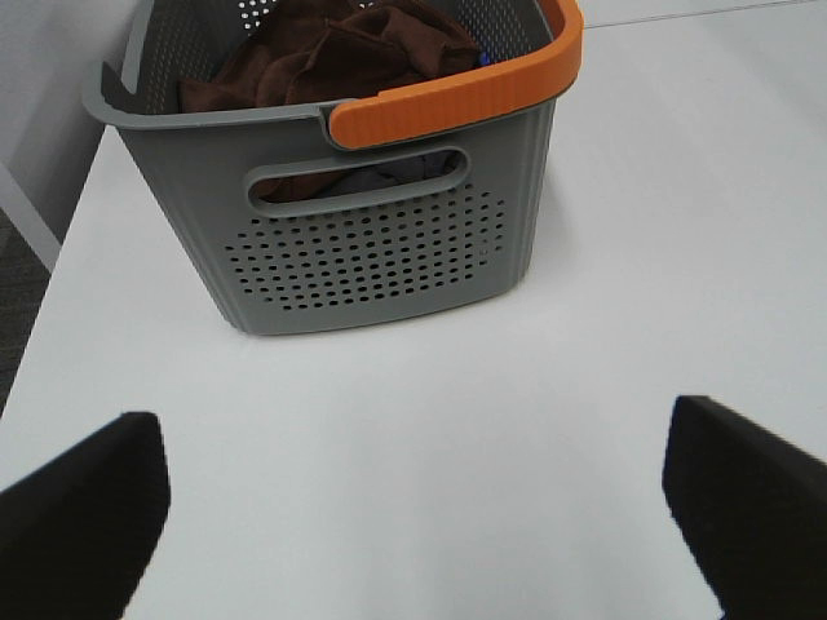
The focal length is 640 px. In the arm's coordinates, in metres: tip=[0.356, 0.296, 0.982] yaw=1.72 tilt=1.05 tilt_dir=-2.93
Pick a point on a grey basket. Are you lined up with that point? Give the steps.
Grey basket: pixel (375, 273)
Going straight down, the gripper lands: below the image
Error right in the image ≈ -0.039 m
Error up in the image ≈ 0.208 m
Image right, in the arm's axes = (cos(yaw), sin(yaw)) = (cos(1.72), sin(1.72)) = (-0.149, 0.989)
Image up, in the arm's axes = (-sin(yaw), cos(yaw)) = (-0.989, -0.149)
Move = error right × image right + error up × image up = -0.039 × (-0.149, 0.989) + 0.208 × (-0.989, -0.149) = (-0.200, -0.070) m
Target = tip + move = (0.356, 0.296) + (-0.200, -0.070) = (0.156, 0.226) m
Length of the move = √((-0.200)² + (-0.070)²) = 0.212 m
Lined up (within 0.02 m)? 0.212 ≥ 0.02, so no
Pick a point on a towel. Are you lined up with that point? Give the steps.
Towel: pixel (341, 58)
Going straight down, the gripper lands: below the image
Error right in the image ≈ -0.064 m
Error up in the image ≈ 0.380 m
Image right, in the arm's axes = (cos(yaw), sin(yaw)) = (cos(1.72), sin(1.72)) = (-0.149, 0.989)
Image up, in the arm's axes = (-sin(yaw), cos(yaw)) = (-0.989, -0.149)
Move = error right × image right + error up × image up = -0.064 × (-0.149, 0.989) + 0.380 × (-0.989, -0.149) = (-0.366, -0.120) m
Target = tip + move = (0.356, 0.296) + (-0.366, -0.120) = (-0.010, 0.176) m
Length of the move = √((-0.366)² + (-0.120)²) = 0.385 m
Lined up (within 0.02 m)? 0.385 ≥ 0.02, so no
